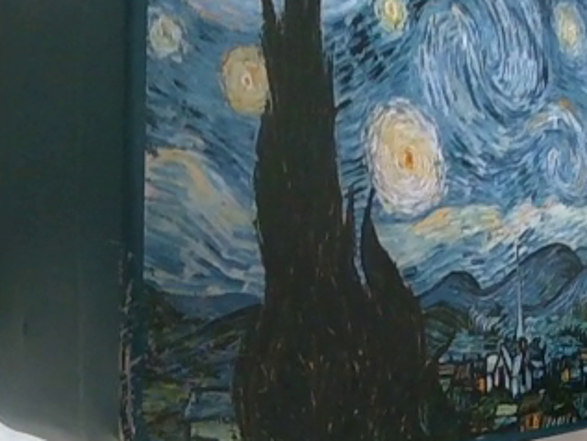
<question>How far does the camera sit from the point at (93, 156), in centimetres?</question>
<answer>12 cm</answer>
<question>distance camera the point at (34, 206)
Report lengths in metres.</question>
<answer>0.14 m</answer>
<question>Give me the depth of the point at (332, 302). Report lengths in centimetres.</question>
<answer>13 cm</answer>
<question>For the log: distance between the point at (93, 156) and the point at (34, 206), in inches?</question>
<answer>1 in</answer>
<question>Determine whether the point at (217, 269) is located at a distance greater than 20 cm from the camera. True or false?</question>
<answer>False</answer>
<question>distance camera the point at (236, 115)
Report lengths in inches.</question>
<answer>5 in</answer>
